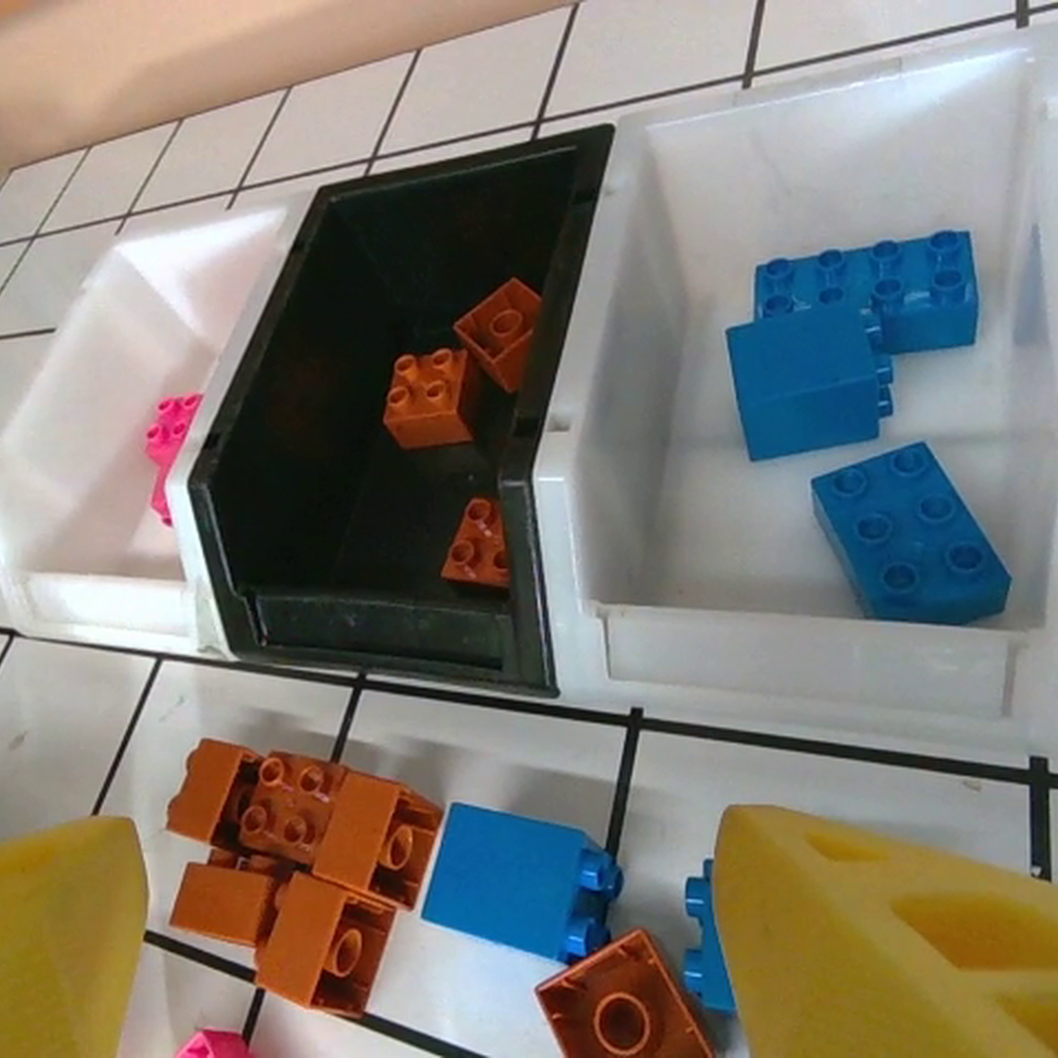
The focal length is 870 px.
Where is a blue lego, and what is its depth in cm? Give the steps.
Position in the image: (918, 556)
Edges: (848, 574), (970, 513)
Apparent size = √((970 − 848)² + (574 − 513)²) = 136 px
Real size ≈ 3.4 cm
Distance = focal length × real size ÷ apparent size = 870 × 3.4 ÷ 136 = 21.8 cm
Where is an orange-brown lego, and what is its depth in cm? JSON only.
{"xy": [613, 1003], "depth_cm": 20.8}
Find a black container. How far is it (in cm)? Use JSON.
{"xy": [329, 523], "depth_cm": 33.7}
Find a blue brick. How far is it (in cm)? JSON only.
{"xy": [918, 285], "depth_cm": 26.9}
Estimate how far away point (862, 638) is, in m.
0.201
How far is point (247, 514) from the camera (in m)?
0.298
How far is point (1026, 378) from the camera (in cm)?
21.6
